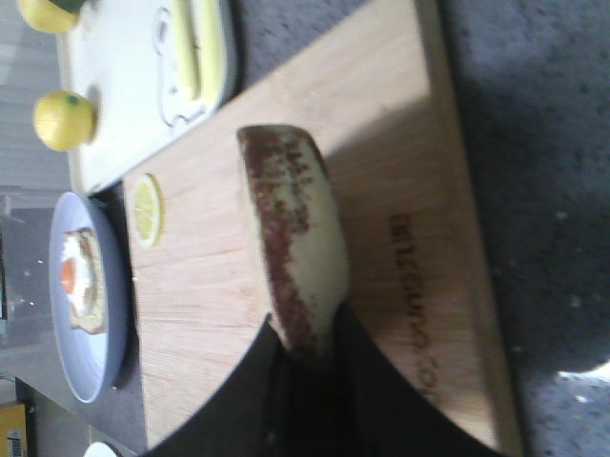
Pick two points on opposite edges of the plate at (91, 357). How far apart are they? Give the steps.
Physical size ≈ 21.0 cm
Edge pixels: (89, 202), (89, 402)
Apparent size = 402 - 202 = 200 px
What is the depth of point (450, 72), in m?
0.181
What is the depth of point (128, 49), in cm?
44.5
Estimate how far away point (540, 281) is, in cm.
15.4
